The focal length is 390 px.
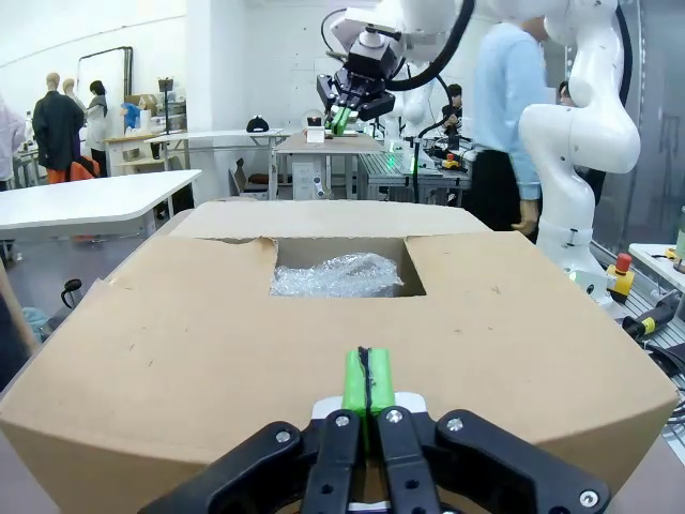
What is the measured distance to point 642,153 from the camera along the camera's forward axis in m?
2.680

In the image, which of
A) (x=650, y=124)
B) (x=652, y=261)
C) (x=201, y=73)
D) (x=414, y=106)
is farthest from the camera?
(x=201, y=73)

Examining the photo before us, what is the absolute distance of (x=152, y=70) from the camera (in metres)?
4.880

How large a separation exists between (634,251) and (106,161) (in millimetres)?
4942

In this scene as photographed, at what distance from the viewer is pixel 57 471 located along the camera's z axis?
130 millimetres

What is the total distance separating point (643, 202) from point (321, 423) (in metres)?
3.946

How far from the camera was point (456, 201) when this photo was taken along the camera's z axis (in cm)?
242.1

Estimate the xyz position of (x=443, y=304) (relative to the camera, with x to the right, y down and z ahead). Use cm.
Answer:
(6.2, 2.6, 22.8)

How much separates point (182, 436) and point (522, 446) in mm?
120

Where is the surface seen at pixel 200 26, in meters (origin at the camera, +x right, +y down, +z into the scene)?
(-1.426, -2.398, 3.248)

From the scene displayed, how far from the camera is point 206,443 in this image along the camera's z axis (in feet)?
0.426

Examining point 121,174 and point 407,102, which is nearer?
point 407,102

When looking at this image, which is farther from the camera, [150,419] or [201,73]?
[201,73]

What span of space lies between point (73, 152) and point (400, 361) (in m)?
4.445

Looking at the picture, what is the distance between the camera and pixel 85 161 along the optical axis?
3037 millimetres

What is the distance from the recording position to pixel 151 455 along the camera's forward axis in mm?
122

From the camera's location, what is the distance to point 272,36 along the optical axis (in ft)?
14.777

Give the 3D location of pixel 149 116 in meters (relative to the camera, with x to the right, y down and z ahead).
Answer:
(-2.446, -1.865, 4.289)

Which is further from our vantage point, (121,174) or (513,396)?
(121,174)

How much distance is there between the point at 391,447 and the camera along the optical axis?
9.1 centimetres

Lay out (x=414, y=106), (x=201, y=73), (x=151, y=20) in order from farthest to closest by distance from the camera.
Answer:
(x=151, y=20) > (x=201, y=73) > (x=414, y=106)

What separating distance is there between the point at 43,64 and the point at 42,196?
5.798m

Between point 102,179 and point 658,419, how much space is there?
5.411 ft
